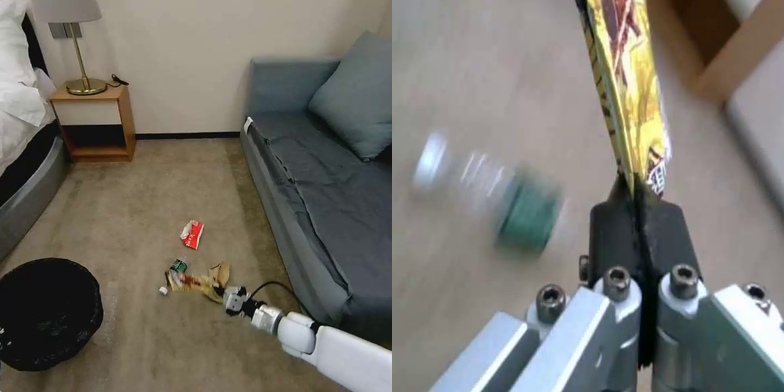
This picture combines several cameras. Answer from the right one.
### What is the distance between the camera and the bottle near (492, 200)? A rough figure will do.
~0.4 m.

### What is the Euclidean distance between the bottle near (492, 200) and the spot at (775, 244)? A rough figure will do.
~1.1 m.

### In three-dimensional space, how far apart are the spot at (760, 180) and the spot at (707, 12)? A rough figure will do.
~0.6 m.

